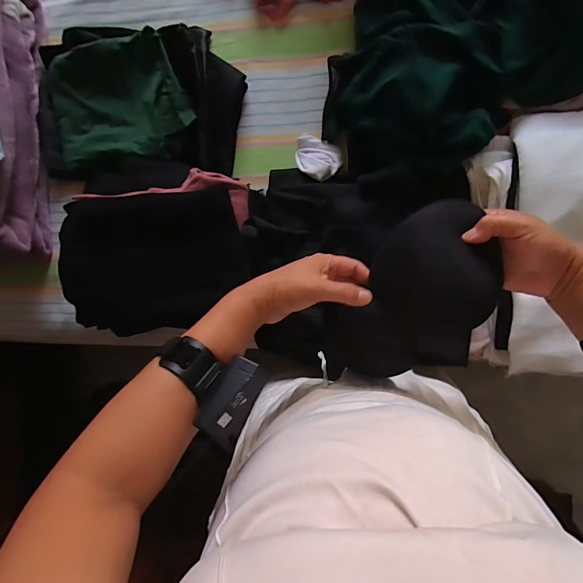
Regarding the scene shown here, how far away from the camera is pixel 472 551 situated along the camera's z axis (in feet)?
0.635

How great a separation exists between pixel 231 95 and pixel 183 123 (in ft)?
0.319

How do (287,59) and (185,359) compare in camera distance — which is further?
(287,59)

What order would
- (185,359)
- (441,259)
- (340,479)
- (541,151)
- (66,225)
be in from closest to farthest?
(340,479)
(185,359)
(441,259)
(541,151)
(66,225)

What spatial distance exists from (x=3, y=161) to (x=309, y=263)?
1.782ft

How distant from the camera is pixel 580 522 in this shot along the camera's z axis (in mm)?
1243

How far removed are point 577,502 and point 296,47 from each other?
1.650 m

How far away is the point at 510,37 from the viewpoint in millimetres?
492

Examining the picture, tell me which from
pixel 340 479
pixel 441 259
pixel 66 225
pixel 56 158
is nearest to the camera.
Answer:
pixel 340 479

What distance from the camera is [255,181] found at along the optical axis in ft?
2.160

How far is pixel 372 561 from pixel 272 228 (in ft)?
1.478

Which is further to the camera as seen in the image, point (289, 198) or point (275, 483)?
point (289, 198)

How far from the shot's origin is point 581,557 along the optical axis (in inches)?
7.51

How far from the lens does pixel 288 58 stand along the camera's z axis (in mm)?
636

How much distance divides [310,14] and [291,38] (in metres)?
0.048

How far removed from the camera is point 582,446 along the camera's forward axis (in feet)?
3.905

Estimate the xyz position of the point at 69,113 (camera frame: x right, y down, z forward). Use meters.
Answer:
(-0.402, -0.323, 0.646)

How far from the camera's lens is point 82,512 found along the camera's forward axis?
0.756ft

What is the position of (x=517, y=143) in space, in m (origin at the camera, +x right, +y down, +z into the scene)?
(0.330, -0.216, 0.520)

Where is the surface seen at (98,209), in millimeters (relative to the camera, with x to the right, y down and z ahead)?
(-300, -127, 555)

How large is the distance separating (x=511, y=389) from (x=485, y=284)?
121.6 cm

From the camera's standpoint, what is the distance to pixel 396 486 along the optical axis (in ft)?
0.797

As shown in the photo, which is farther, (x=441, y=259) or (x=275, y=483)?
(x=441, y=259)
